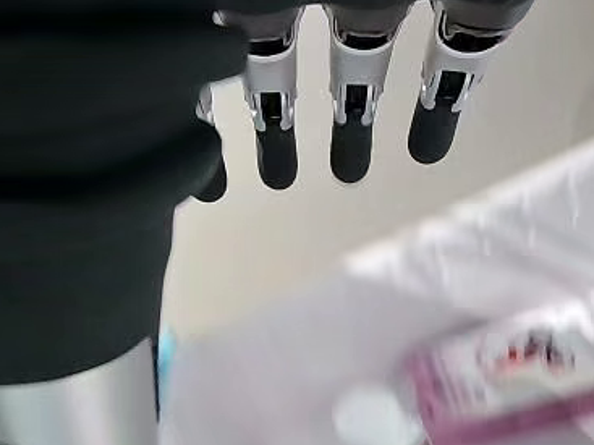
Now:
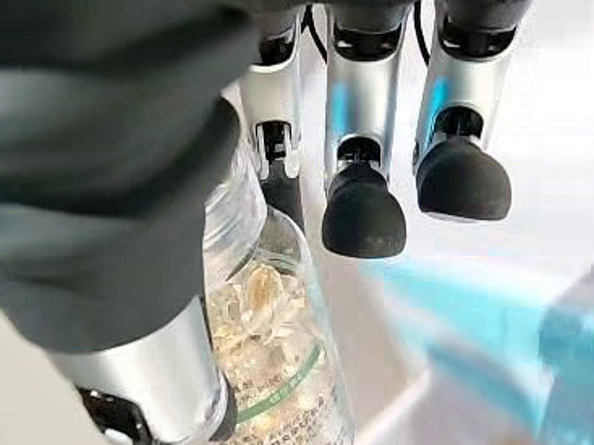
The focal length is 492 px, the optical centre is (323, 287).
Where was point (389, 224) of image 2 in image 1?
moved
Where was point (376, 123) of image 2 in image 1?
moved
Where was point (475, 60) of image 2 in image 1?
on the gripper
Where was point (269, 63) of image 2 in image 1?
on the gripper
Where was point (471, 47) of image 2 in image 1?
on the gripper
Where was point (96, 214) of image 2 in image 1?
on the gripper
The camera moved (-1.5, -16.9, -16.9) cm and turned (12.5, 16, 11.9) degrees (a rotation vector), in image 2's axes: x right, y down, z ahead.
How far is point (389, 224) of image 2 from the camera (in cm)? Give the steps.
Same point in image 1: it moved, so can't triangulate
Depth ~ 11.1 cm
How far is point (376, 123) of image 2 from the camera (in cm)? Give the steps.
Same point in image 1: it moved, so can't triangulate
Depth ~ 12.3 cm
